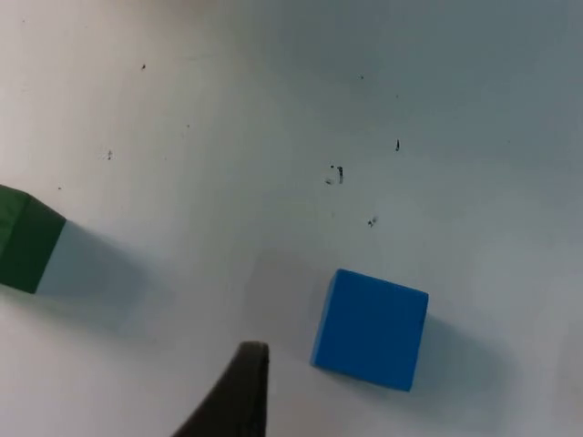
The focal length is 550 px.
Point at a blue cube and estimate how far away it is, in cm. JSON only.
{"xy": [371, 329], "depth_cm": 27.8}
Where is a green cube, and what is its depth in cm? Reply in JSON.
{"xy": [27, 238], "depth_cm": 30.4}
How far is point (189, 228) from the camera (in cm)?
34.1
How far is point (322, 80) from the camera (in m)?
0.369
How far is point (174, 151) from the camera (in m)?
0.355
